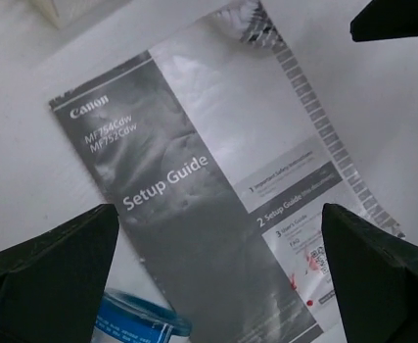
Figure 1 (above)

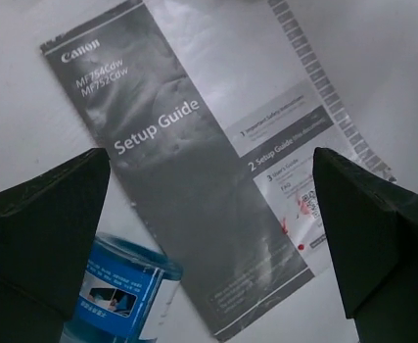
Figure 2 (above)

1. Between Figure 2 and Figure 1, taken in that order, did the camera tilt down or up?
Up
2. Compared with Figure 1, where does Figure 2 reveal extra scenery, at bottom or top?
Bottom
